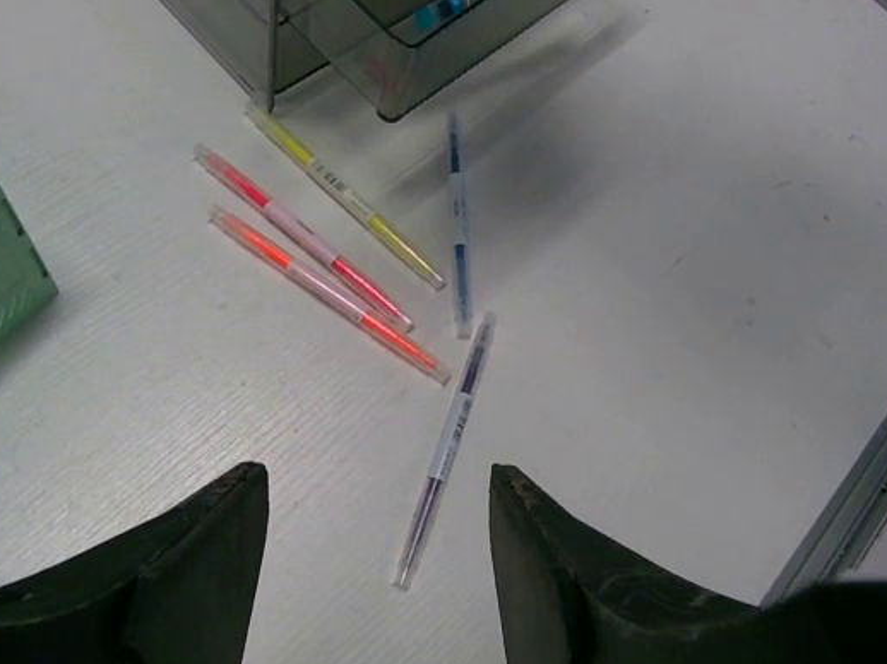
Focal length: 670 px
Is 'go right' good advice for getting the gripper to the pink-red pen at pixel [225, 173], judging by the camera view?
no
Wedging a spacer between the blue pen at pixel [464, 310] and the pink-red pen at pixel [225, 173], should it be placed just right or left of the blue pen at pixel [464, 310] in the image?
left
